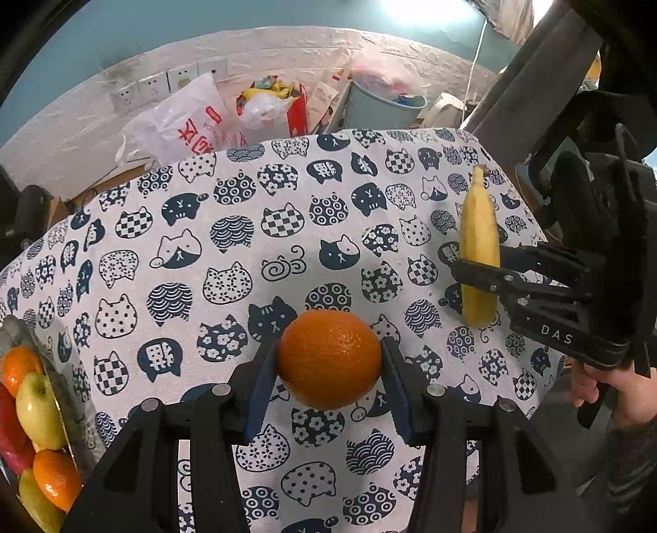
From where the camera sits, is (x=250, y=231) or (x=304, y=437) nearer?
(x=304, y=437)

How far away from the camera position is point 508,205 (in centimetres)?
30.7

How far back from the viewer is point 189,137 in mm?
480

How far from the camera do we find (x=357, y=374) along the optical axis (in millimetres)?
96

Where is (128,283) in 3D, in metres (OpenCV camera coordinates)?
(-0.168, 0.006, 0.164)

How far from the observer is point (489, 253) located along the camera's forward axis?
0.157 metres

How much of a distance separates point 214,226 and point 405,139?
0.263 m

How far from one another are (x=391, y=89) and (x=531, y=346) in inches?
26.38

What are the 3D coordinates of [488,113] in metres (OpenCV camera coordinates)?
(0.309, -0.314, 0.333)

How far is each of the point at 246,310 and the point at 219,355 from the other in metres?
0.042

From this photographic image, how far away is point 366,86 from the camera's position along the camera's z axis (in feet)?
1.746

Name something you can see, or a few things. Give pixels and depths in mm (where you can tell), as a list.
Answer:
- fruit bowl (40, 413)
- white plastic bag (181, 123): 444 mm
- tablecloth (246, 230): 220 mm

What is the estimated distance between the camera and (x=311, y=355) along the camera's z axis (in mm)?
97

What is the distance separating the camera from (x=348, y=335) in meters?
0.102

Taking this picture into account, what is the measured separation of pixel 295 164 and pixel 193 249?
5.39 inches

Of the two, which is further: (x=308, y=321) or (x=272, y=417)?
(x=272, y=417)

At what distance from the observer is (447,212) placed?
290mm

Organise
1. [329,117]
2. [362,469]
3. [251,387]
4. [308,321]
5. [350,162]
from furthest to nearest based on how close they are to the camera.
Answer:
[329,117], [350,162], [362,469], [308,321], [251,387]
